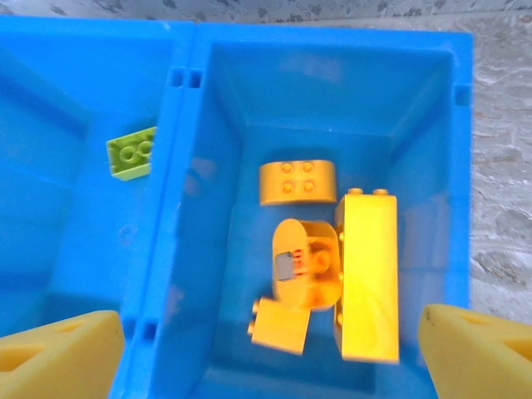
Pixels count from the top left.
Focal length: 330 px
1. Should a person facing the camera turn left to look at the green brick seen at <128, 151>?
no
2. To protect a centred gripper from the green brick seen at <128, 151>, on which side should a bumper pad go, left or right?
left
